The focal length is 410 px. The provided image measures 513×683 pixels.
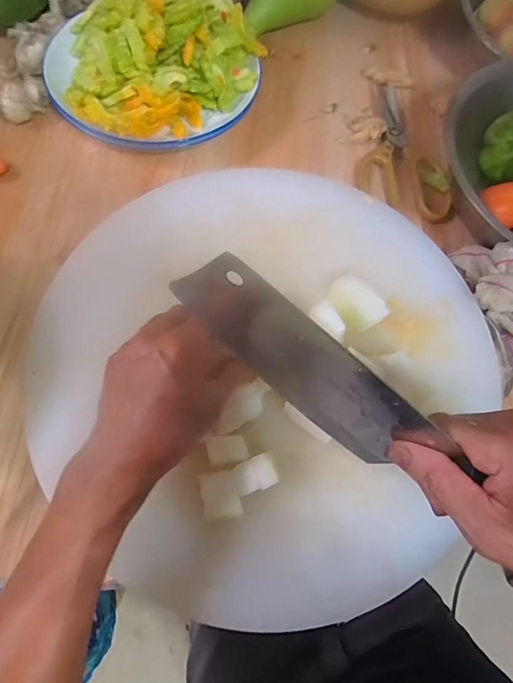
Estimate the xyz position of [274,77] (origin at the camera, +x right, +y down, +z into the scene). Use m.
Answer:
(0.025, -0.365, 0.559)

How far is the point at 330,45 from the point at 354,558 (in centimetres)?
65.4

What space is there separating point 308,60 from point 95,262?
438 millimetres

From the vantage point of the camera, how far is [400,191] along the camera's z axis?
493 millimetres

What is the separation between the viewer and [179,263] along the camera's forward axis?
0.399 m

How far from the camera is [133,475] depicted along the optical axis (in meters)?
0.251

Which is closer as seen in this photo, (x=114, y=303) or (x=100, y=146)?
(x=114, y=303)

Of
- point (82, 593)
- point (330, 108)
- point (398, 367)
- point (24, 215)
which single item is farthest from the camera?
point (330, 108)

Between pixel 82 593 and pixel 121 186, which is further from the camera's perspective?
pixel 121 186

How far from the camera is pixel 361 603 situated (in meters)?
0.304

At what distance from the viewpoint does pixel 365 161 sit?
49.8cm

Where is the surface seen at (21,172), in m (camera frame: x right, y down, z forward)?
(-0.265, -0.191, 0.458)

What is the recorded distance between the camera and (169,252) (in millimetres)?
400

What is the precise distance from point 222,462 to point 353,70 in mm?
560

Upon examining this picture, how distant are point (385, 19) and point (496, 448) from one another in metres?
0.661

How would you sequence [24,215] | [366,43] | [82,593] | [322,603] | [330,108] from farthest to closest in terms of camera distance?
[366,43] > [330,108] > [24,215] > [322,603] > [82,593]

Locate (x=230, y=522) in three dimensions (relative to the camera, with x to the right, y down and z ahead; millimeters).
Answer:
(-20, 138, 310)

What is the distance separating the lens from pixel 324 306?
34.2 cm

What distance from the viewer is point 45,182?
45.8 cm

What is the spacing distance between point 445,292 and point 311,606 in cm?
29.9

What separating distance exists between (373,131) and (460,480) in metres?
0.455

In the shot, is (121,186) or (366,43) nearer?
(121,186)

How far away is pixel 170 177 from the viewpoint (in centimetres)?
48.6
